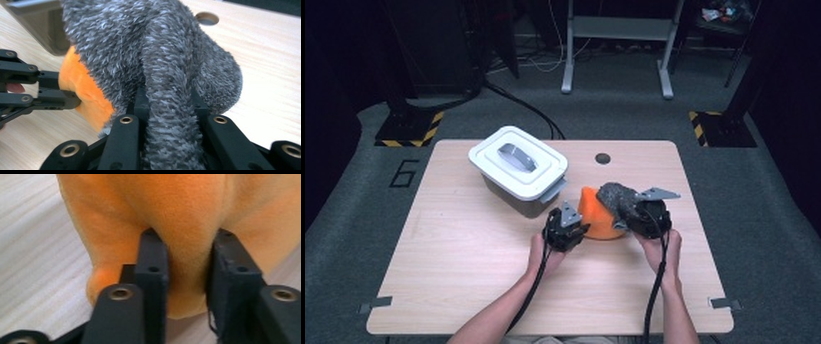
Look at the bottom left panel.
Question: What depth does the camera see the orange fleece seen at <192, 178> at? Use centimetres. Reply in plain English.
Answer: Along the camera's viewing axis, the orange fleece seen at <192, 178> is 7.1 cm out.

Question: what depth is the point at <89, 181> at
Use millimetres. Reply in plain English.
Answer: From the viewpoint of this photo, the point at <89, 181> is 80 mm away.

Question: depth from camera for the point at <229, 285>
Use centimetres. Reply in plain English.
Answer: The range from the camera to the point at <229, 285> is 7.2 cm.

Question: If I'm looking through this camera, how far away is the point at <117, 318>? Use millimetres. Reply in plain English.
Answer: The point at <117, 318> sits 63 mm from the camera.

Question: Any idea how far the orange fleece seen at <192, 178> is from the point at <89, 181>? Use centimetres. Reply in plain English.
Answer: Going straight from the orange fleece seen at <192, 178> to the point at <89, 181> covers 2.9 cm.

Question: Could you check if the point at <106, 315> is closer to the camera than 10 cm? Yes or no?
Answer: Yes.

